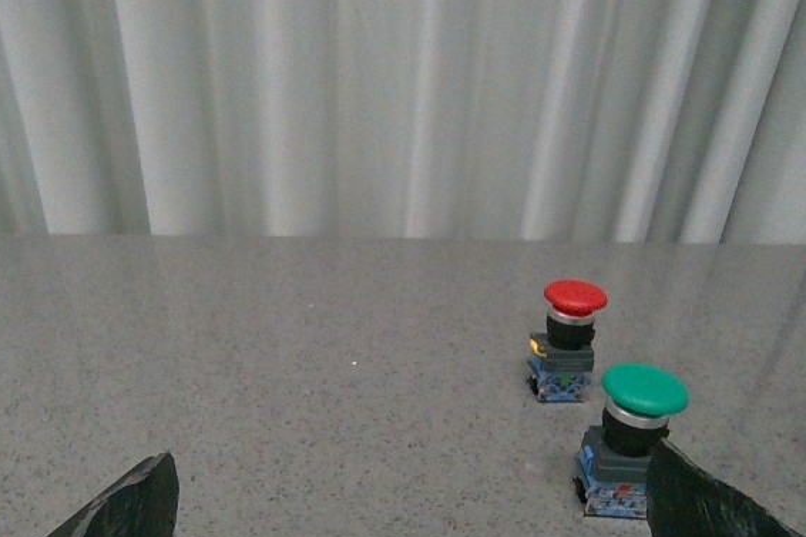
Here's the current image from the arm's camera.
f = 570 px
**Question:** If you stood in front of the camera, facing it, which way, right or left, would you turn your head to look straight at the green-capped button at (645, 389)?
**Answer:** left

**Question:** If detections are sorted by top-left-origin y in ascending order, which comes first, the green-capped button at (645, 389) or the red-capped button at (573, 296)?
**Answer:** the red-capped button

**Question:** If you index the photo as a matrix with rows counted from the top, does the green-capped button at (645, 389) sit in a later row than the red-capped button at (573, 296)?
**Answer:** yes

